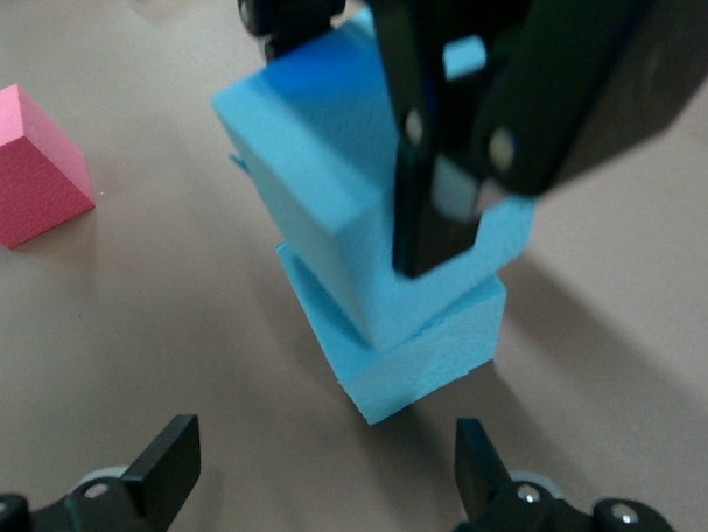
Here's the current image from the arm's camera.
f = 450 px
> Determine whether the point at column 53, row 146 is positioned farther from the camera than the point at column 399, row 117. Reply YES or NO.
YES.
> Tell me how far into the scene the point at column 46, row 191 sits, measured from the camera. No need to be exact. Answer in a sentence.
It's about 27 centimetres away.
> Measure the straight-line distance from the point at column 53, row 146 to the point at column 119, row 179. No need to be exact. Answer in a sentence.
My estimate is 4 centimetres.
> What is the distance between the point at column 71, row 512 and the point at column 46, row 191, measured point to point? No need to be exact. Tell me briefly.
Close to 23 centimetres.
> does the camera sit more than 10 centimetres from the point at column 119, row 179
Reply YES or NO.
YES.
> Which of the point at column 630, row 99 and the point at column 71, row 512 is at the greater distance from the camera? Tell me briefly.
Probably the point at column 71, row 512.
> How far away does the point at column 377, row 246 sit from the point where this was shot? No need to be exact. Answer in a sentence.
That's 10 centimetres.
